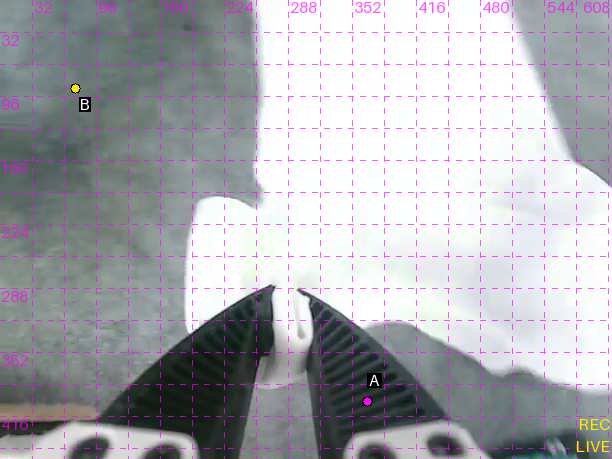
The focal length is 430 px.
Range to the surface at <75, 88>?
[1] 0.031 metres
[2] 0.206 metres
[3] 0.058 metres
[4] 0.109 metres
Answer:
2
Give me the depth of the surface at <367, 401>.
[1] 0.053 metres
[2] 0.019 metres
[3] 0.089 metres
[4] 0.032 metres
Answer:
3
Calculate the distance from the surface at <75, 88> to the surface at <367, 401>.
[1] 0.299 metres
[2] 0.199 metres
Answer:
2
